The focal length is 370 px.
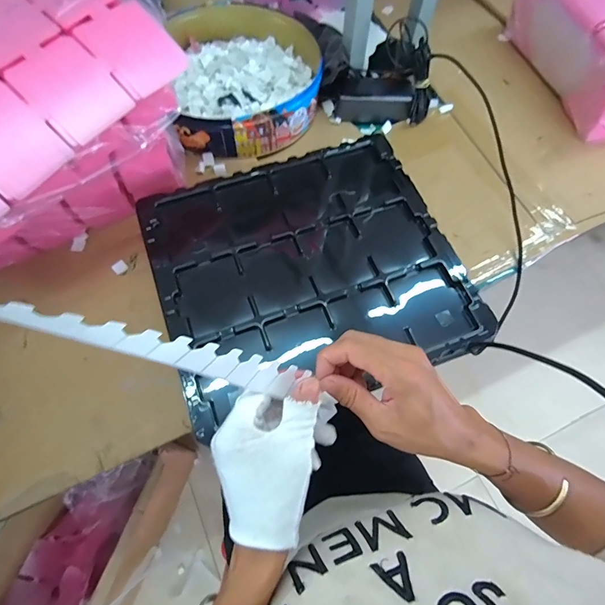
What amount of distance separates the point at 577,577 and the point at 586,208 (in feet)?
1.791

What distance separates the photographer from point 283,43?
69.0 centimetres

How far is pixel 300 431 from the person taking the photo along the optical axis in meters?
0.270

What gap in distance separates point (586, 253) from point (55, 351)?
1.625 meters

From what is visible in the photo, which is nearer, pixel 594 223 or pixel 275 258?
pixel 275 258

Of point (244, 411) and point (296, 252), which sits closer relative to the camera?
point (244, 411)

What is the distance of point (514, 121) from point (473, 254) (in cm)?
26.7

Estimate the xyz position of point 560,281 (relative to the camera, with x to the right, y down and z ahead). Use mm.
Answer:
(911, -74, 1323)

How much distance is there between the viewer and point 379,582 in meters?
0.246

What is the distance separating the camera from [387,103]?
2.091 ft

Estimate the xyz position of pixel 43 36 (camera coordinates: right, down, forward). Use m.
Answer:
(-0.266, -0.272, 0.374)

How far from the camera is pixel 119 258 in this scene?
54.3cm

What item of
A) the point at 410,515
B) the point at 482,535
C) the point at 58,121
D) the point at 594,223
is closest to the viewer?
the point at 482,535

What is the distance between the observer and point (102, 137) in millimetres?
423

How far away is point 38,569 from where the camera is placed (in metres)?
0.854

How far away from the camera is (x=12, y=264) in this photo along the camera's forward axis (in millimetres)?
525

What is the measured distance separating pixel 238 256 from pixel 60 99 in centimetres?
24.0

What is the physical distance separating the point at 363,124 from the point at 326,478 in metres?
0.598

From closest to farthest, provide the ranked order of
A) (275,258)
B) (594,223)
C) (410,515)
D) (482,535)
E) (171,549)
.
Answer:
(482,535) → (410,515) → (275,258) → (594,223) → (171,549)

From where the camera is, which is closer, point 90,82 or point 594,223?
point 90,82

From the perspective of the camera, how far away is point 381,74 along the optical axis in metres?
0.636

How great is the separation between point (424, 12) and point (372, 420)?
64.0 cm

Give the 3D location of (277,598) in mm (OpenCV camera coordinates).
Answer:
(-18, 216, 266)
